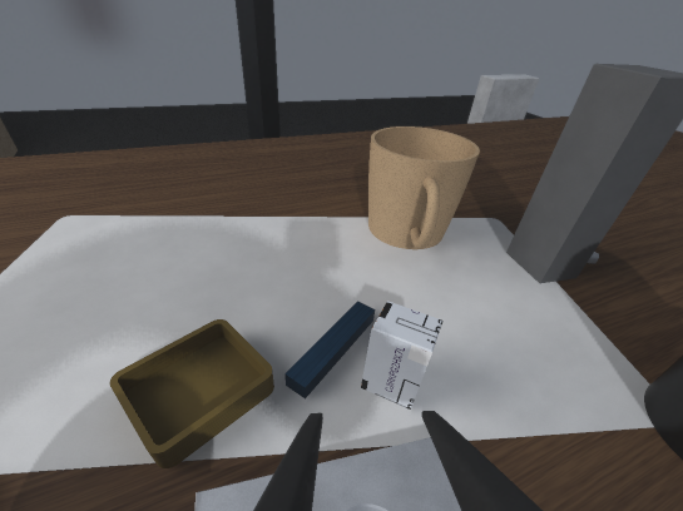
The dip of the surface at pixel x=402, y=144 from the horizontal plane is 87°.
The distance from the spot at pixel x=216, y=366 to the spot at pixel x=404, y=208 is 8.1 inches.
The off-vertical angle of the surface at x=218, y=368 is 90°.
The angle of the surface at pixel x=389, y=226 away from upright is 7°.
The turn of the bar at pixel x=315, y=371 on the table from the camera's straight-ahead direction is 32°.
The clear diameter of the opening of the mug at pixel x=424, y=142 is 3.7 inches.
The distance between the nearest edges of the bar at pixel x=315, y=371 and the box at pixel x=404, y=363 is 0.8 inches.
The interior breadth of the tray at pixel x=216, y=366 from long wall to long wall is 2.1 inches.
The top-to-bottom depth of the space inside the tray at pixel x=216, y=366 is 0.6 inches.
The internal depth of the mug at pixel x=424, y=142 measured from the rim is 3.4 inches.
